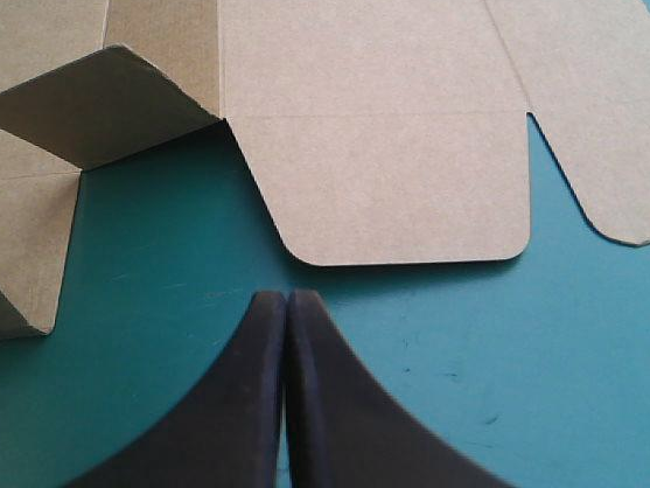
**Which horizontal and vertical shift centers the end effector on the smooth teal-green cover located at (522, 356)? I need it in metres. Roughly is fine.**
Right by 0.11 m; down by 0.10 m

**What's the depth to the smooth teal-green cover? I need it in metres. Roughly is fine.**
Approx. 0.27 m

